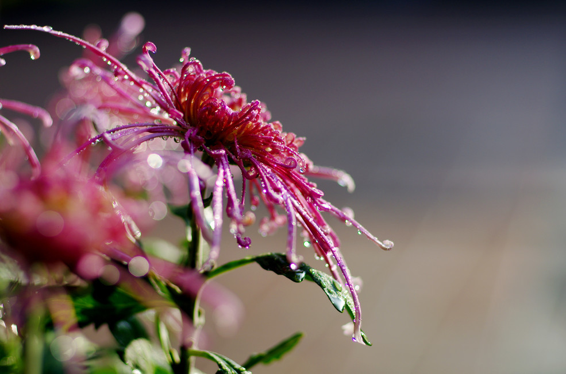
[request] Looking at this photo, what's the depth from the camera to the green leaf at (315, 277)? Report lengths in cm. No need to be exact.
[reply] 17cm.
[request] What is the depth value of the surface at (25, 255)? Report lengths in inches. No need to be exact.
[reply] 5in.
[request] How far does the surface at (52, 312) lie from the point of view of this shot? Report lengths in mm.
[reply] 185mm.
